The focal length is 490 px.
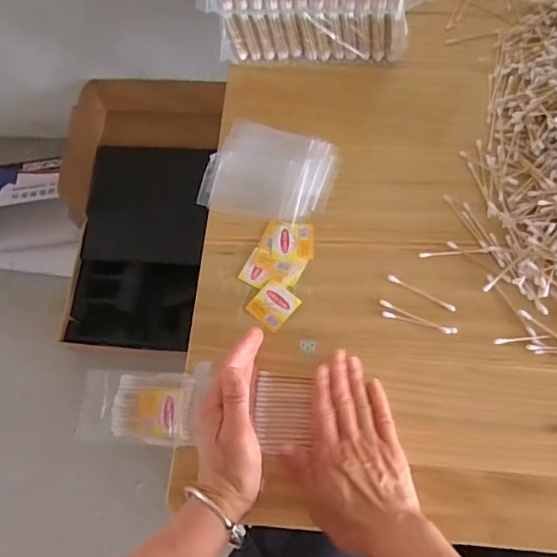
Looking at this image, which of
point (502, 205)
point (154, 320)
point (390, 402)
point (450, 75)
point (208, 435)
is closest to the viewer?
point (208, 435)

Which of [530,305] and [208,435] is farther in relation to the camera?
[530,305]

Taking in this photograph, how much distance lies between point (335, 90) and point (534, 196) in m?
0.275

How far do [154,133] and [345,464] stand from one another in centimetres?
128.5

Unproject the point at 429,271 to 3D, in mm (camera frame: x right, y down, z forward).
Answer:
(160, -7, 524)

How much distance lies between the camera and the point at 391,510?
38.9 cm

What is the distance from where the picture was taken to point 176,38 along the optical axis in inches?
80.35

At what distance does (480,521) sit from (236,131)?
0.479m

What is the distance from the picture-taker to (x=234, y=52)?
2.094 feet

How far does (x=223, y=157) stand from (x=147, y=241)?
0.760 metres

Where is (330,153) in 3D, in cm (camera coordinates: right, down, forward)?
(6.1, -14.6, 57.7)

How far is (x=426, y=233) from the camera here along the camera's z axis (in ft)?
1.778

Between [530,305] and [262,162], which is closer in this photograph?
[530,305]

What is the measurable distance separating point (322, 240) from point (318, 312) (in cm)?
8.2

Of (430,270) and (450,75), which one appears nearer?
(430,270)

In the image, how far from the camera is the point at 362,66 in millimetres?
648

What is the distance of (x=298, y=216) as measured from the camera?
555 mm

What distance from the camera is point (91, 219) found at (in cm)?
127.2

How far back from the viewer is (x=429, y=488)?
0.455 metres

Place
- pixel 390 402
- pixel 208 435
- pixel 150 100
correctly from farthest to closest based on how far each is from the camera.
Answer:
pixel 150 100 → pixel 390 402 → pixel 208 435

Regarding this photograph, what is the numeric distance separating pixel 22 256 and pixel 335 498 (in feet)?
5.018

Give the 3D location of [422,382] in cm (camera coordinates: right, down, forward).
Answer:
(14.1, 10.2, 48.4)

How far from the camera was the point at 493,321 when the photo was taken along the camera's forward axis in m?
0.502
